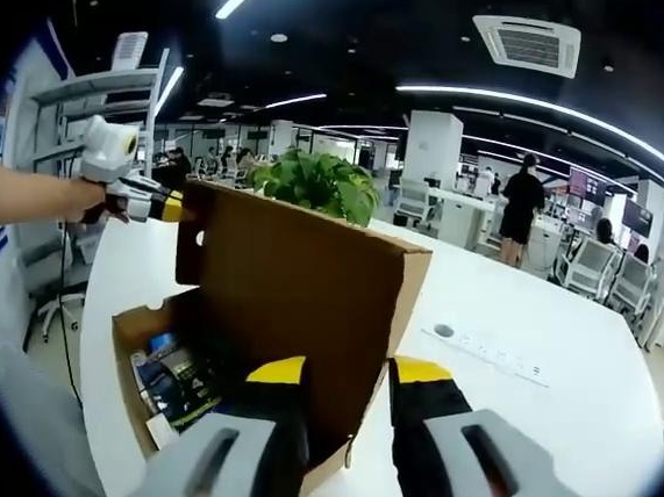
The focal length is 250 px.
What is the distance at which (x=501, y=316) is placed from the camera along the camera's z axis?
0.459 metres

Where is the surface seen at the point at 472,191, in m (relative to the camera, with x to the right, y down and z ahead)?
(3.081, -1.289, 4.665)

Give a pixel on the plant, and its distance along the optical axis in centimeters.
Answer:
(319, 185), 60.7 centimeters

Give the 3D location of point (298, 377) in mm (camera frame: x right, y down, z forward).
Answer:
(-14, 52, 88)

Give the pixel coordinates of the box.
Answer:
(133,344)

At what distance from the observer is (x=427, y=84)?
3282 millimetres

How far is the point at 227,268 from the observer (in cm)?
26.2

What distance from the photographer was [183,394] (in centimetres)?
18.7

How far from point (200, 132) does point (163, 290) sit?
666.3 centimetres

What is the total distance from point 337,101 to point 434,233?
158.62 inches

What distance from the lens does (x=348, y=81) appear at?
392.1cm

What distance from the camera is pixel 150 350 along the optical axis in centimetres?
25.7

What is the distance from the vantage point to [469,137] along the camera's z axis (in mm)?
5056

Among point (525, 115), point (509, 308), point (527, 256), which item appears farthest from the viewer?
point (525, 115)

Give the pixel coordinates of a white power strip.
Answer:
[486,351]

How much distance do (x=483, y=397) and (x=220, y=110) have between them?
718.1 centimetres

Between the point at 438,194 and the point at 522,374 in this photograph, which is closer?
the point at 522,374

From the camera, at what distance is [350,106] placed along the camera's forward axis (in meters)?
5.075

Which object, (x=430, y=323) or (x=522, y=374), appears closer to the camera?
(x=522, y=374)

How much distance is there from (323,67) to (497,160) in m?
4.597

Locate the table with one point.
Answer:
(579, 441)
